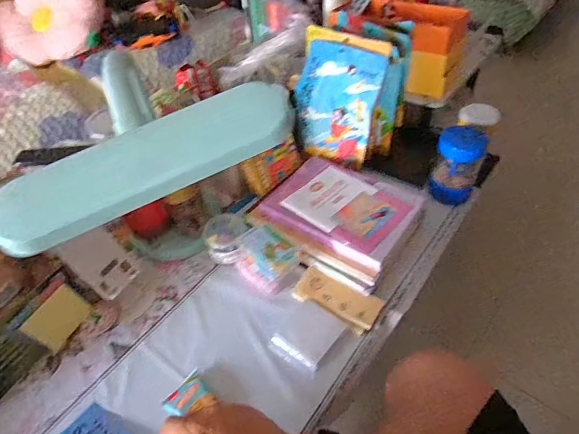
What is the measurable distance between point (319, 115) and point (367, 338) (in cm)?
41.6

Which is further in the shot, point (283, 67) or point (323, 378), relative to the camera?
point (283, 67)

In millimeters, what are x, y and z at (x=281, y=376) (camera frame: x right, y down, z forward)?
(-11, 215, 529)

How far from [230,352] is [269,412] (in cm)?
10.2

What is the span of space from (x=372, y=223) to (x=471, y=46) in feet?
2.433

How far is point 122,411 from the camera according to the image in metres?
0.513

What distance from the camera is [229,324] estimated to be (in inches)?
23.18

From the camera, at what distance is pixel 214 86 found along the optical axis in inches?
36.14

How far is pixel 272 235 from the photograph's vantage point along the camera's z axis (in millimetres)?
618

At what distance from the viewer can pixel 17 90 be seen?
1.222 m

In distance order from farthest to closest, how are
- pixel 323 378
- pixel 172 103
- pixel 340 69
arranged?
pixel 172 103 > pixel 340 69 > pixel 323 378

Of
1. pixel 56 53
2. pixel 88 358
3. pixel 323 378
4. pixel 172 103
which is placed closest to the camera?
pixel 323 378

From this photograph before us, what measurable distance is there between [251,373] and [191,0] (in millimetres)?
1477

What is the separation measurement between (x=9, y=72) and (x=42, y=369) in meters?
1.176

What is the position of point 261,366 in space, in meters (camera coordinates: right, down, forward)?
(-0.038, 0.208, 0.545)

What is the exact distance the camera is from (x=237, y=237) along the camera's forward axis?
0.633m

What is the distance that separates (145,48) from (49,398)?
1.151m

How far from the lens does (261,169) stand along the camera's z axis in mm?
702

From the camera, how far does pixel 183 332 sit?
591 millimetres

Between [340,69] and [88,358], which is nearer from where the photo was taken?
[88,358]

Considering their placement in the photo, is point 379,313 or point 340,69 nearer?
point 379,313

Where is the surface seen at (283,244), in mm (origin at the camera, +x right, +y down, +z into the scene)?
(-10, 43, 607)

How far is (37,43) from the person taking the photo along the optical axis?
4.420 feet
